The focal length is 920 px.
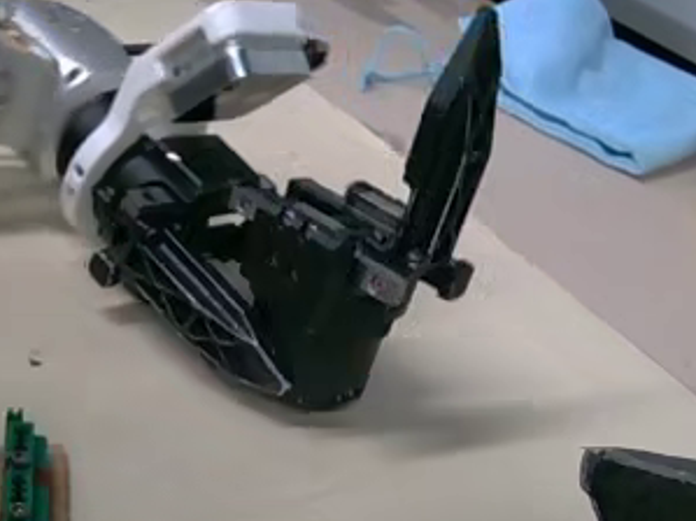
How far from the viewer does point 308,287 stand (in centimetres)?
28.6

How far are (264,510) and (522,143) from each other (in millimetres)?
447

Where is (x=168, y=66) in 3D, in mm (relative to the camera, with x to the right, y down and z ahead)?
(-63, -66, 318)

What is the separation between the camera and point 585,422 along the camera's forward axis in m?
0.363

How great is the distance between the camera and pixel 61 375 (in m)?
0.293

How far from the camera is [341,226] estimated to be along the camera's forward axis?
11.17 inches

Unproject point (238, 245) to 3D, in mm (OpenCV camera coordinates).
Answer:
(-38, -4, 312)

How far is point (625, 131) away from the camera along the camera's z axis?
70.6 cm

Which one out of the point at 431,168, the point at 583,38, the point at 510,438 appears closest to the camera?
the point at 431,168

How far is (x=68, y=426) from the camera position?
0.893ft

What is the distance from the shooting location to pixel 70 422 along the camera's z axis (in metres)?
0.275

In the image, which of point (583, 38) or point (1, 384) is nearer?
point (1, 384)

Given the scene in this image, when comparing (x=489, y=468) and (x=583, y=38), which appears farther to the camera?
(x=583, y=38)

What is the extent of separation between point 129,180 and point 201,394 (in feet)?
0.270

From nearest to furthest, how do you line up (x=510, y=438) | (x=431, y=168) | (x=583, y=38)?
(x=431, y=168) < (x=510, y=438) < (x=583, y=38)

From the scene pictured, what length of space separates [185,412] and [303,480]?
46 millimetres

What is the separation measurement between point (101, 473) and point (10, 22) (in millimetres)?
190

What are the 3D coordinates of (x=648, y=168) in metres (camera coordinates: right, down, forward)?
(0.207, -0.061, 0.676)

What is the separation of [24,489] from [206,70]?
155mm

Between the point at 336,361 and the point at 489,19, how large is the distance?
11.4 centimetres

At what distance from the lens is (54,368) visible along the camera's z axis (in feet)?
0.965

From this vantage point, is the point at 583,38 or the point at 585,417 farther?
the point at 583,38

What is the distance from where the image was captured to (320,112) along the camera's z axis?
59.2cm
